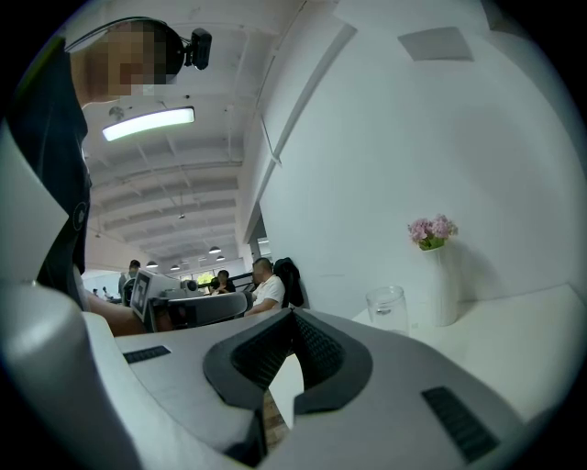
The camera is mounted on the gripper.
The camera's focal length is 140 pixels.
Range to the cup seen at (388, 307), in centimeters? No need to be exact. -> Around 19 cm
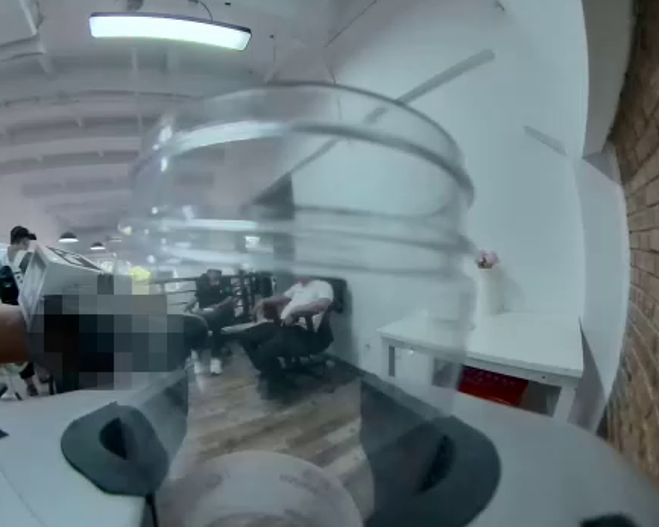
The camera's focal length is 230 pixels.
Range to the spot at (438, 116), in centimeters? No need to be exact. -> Around 127 cm
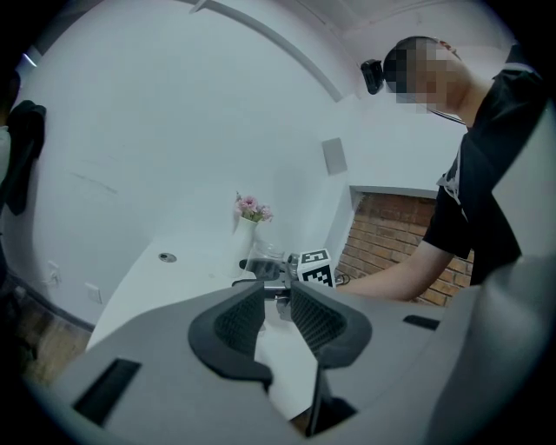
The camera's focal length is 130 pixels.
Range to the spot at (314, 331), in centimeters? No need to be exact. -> Around 8 cm
